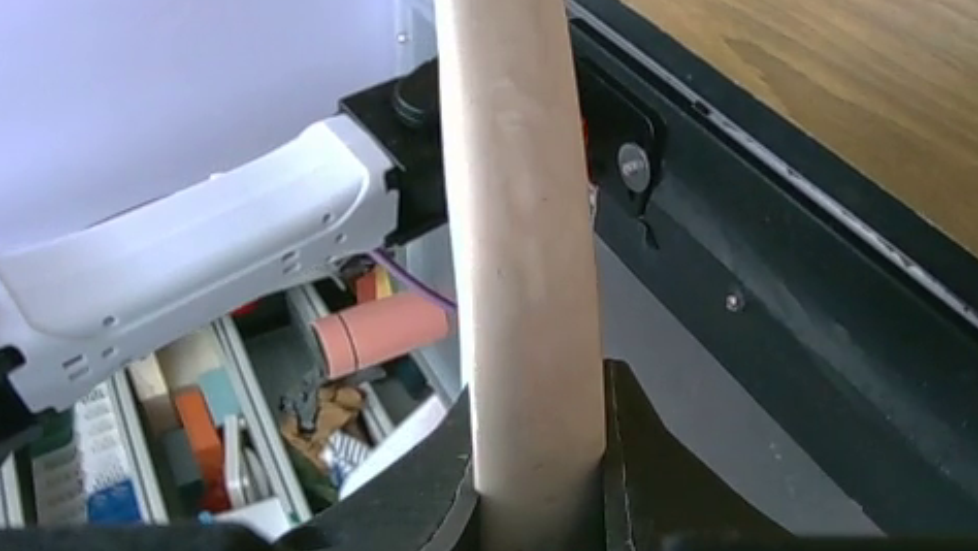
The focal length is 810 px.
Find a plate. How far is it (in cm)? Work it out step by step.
Pixel: (514, 180)
Opposite edges: (458, 297), (597, 286)
Apparent size = √((597 - 458)² + (297 - 286)²) = 139 px
Physical size ≈ 1.6 cm
Distance = focal length × physical size / apparent size = 810 × 1.6 / 139 = 9.3 cm
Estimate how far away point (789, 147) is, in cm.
38.1
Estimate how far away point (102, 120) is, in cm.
66.0
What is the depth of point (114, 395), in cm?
246.2
